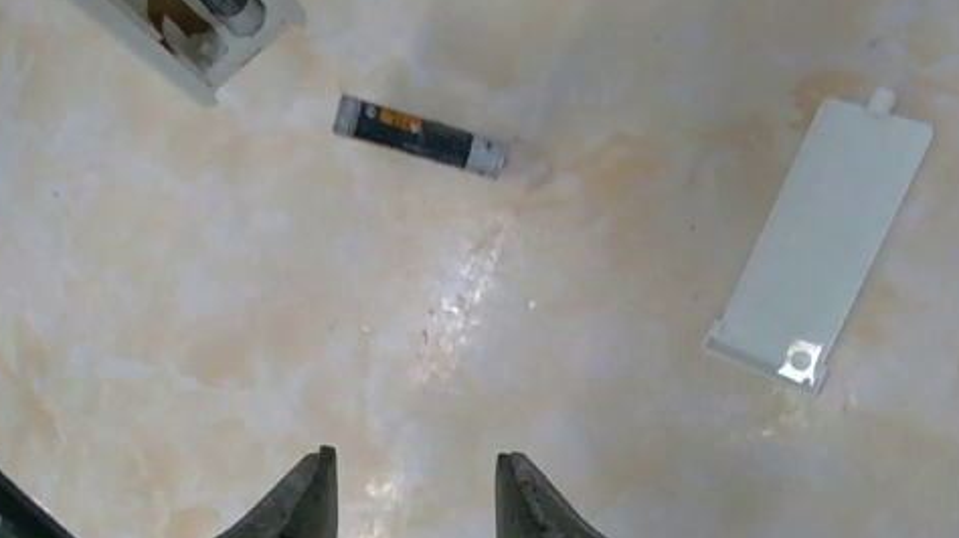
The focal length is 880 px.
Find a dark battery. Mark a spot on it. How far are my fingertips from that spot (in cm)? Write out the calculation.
Where the fingertips would meet: pixel (416, 473), depth ≈ 14.9 cm
Dark battery: pixel (377, 124), depth ≈ 20.9 cm
Ahead = object depth - fingertip depth = 20.9 - 14.9 = 6.0 cm
Right of the fingertips ≈ -1.1 cm
Down from the fingertips ≈ -7.5 cm
Straight-line distance = sqrt(ahead^2 + right^2 + down^2) = sqrt(6.0^2 + (-1.1)^2 + (-7.5)^2) = 9.7 cm
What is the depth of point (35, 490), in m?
0.309
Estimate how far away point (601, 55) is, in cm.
21.8
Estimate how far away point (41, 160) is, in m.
0.320
